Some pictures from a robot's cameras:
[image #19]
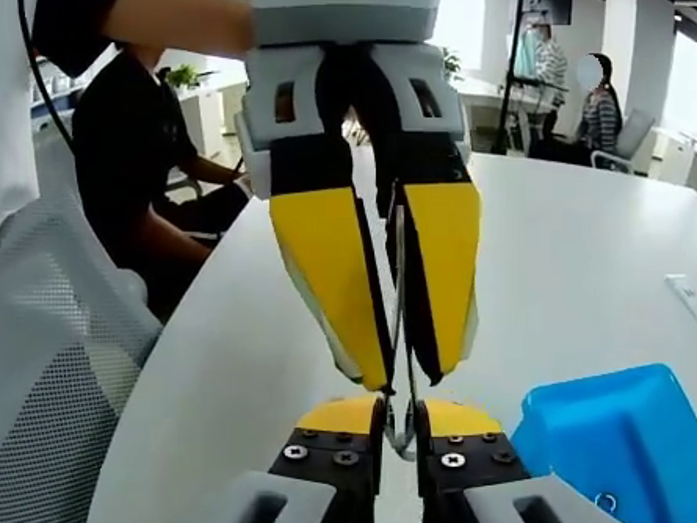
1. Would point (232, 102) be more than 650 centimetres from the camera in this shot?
no
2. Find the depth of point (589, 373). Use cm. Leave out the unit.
20.3
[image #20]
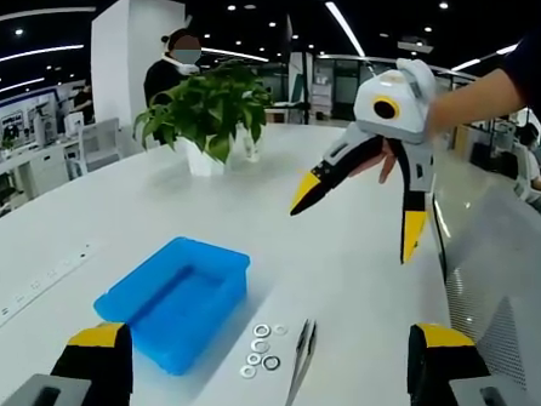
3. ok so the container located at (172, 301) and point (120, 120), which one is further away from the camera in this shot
point (120, 120)
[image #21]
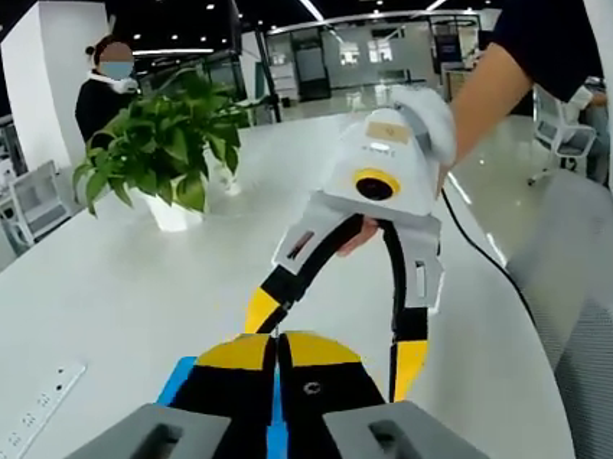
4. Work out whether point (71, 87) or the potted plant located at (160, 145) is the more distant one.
point (71, 87)
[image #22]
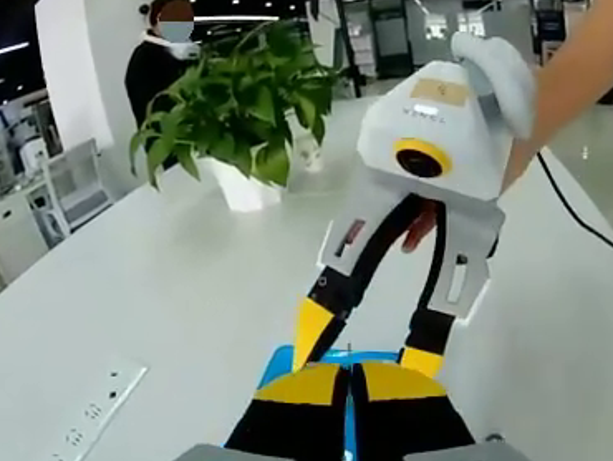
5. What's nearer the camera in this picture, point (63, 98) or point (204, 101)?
point (204, 101)
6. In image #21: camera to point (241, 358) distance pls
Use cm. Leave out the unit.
9.2
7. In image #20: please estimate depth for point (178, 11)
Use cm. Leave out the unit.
285.9
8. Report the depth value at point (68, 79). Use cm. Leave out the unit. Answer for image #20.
392.6
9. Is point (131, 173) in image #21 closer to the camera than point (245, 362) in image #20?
no
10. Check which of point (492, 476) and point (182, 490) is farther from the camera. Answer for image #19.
point (182, 490)
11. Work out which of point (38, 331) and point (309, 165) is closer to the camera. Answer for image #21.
point (38, 331)
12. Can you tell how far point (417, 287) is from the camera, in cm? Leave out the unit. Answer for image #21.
19.3
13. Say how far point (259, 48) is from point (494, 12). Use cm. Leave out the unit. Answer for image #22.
584.4
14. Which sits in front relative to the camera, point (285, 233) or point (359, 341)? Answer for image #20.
point (359, 341)
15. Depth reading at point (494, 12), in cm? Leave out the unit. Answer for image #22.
431.2
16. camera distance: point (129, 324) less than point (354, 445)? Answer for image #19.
no
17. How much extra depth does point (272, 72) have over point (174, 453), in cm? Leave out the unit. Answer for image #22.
27.3
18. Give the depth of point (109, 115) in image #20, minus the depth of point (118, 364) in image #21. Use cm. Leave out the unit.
253.2
